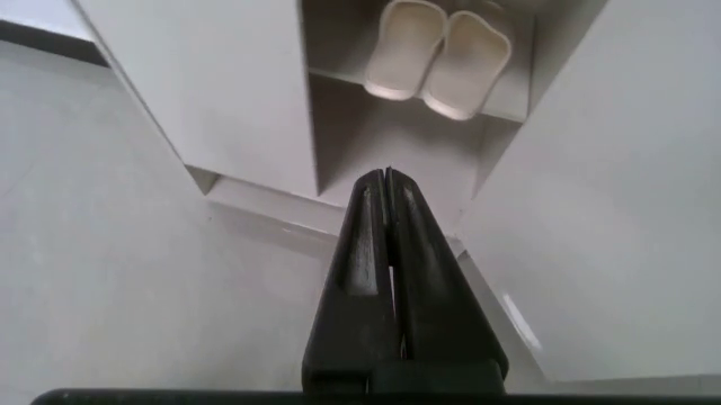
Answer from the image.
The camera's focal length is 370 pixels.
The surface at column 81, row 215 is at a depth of 83 centimetres.
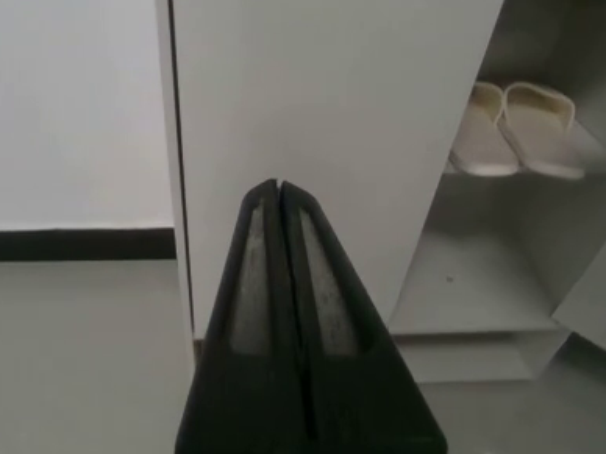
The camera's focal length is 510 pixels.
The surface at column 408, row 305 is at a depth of 79 centimetres.
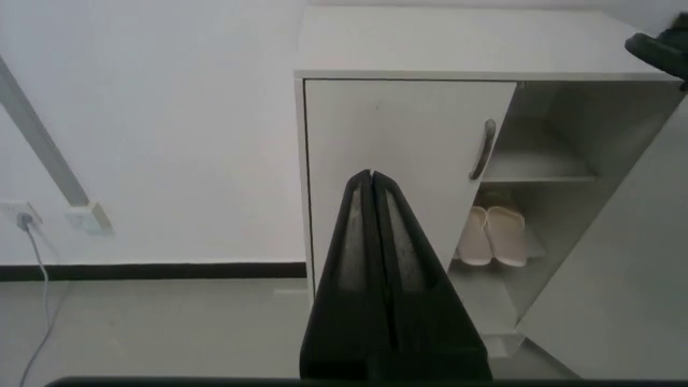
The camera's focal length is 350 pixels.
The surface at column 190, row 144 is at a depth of 85 centimetres.
